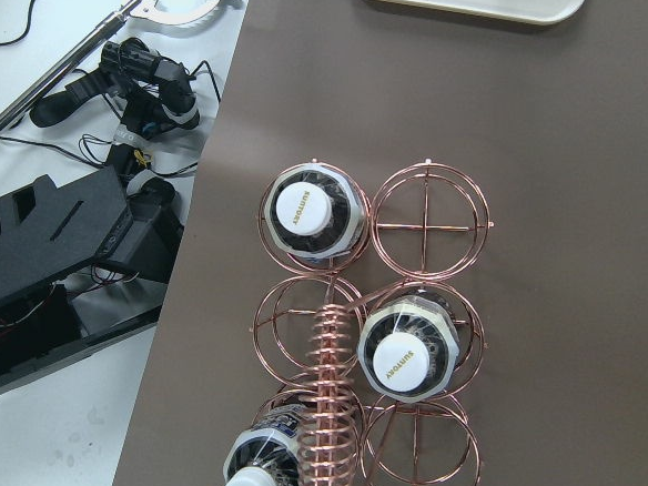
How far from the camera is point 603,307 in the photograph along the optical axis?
18.45 inches

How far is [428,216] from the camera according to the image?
49.2 cm

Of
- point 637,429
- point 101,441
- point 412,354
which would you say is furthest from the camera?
point 101,441

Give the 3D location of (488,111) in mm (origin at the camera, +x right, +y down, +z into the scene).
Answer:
(154, -123, 485)

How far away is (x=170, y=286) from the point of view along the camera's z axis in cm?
52.7

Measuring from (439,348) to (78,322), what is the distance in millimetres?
477

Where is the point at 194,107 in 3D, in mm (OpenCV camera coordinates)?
(-147, -155, 584)

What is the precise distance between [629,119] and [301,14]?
1.057 feet

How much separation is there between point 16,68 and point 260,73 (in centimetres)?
38.3

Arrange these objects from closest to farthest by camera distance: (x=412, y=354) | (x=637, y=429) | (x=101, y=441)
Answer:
(x=412, y=354)
(x=637, y=429)
(x=101, y=441)

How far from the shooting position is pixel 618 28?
469mm

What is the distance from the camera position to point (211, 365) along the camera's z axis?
520 mm

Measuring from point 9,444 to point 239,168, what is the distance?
484 mm

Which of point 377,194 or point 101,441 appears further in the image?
point 101,441

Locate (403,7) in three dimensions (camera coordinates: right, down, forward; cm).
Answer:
(7.7, -22.8, 49.8)

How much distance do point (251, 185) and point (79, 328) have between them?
0.289m

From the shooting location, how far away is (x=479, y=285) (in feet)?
1.590

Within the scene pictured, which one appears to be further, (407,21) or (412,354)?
(407,21)

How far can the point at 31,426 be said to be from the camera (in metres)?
0.655

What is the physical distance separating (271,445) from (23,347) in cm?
39.2

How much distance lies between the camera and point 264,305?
20.22 inches

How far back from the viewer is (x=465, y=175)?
487mm

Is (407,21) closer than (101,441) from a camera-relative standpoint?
Yes
